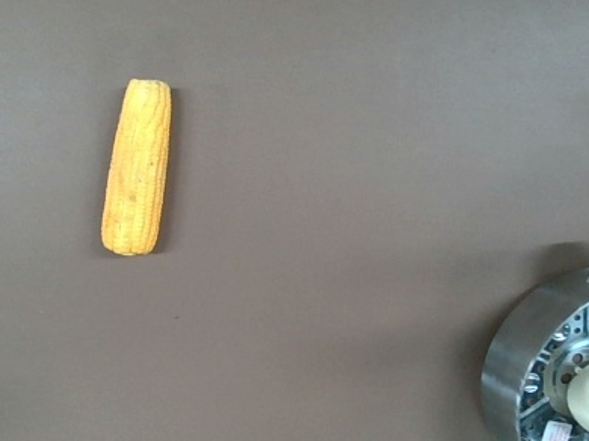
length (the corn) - 6 inches
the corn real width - 2 inches
